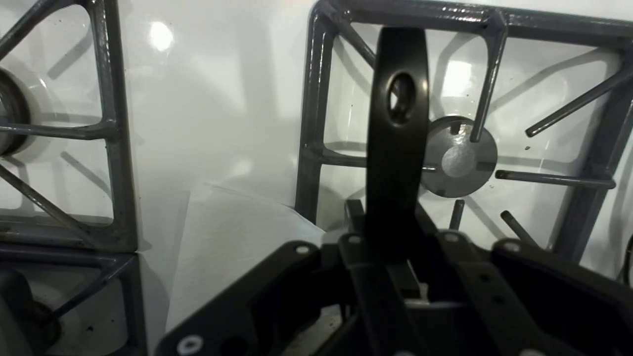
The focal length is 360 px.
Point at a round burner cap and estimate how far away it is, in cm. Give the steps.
Position in the image: (462, 159)
Opposite edges: (454, 197), (466, 118)
Apparent size = √((466 - 454)² + (197 - 118)²) = 80 px
Physical size ≈ 6.8 cm
Distance = focal length · physical size / apparent size = 360 · 6.8 / 80 = 30.6 cm
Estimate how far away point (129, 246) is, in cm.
32.7
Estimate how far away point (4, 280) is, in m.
0.293
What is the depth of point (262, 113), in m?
0.300
